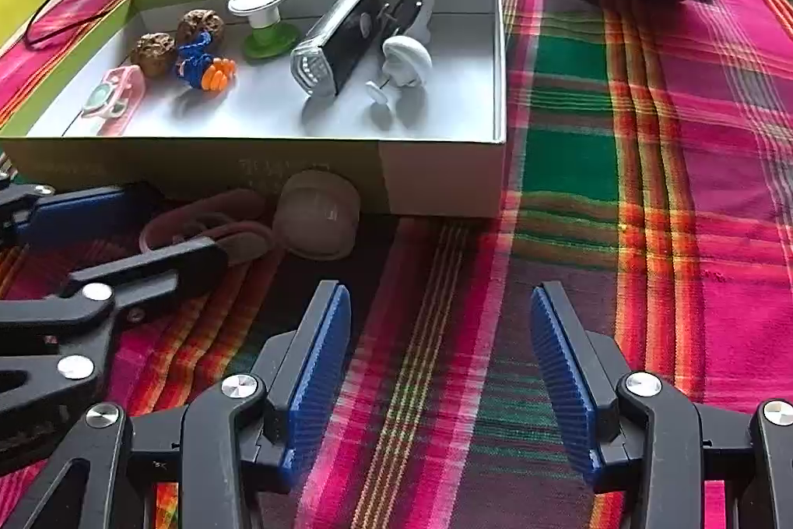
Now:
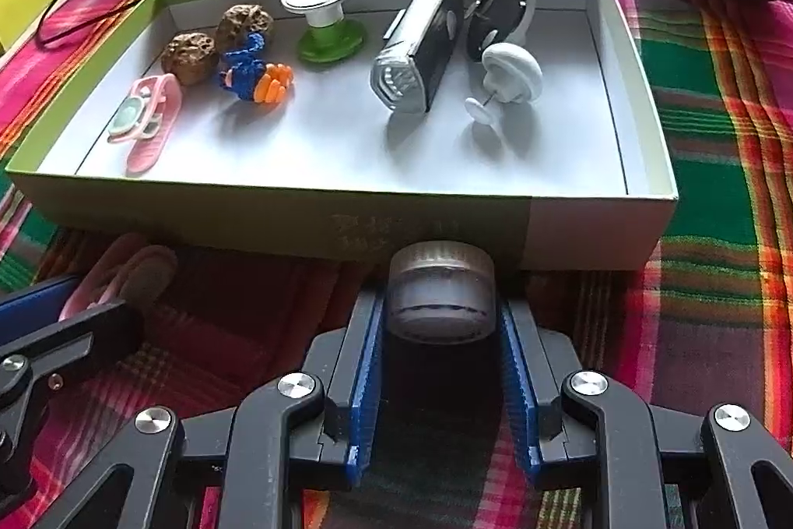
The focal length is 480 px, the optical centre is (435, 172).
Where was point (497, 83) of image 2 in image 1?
[392, 70]
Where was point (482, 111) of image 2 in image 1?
[378, 92]
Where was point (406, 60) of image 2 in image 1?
[317, 50]
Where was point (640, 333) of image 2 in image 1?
[491, 268]
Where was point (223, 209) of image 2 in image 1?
[162, 159]
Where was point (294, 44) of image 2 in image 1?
[240, 44]
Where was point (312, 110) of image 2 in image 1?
[248, 96]
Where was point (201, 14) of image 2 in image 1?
[166, 18]
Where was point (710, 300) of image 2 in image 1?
[564, 245]
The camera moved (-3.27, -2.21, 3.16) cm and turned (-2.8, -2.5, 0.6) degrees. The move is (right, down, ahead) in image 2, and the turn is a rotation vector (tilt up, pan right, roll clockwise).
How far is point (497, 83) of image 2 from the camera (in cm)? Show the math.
In image 1: (392, 70)
Lens distortion: small
With the camera's turn undone = (392, 70) rotated by (2.8, 2.5, -0.6) degrees = (411, 46)
Parallax in x = 411 − 497 = -86 px
Pixels from centre = 411 − 435 = -24 px
Depth = (focal length × move right − pixels from centre × move ahead) / parallax = (480 × (-3.27) − (-24) × 3.16) / (-86) = (-1569.6 − (-75.84)) / (-86) = -1493.76 / (-86) = 17.4 cm
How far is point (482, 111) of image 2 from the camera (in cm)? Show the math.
In image 1: (378, 92)
Lens distortion: small
With the camera's turn undone = (378, 92) rotated by (2.8, 2.5, -0.6) degrees = (398, 69)
Parallax in x = 398 − 482 = -84 px
Pixels from centre = 398 − 435 = -37 px
Depth = (focal length × move right − pixels from centre × move ahead) / parallax = (480 × (-3.27) − (-37) × 3.16) / (-84) = (-1569.6 − (-116.92)) / (-84) = -1452.68 / (-84) = 17.3 cm
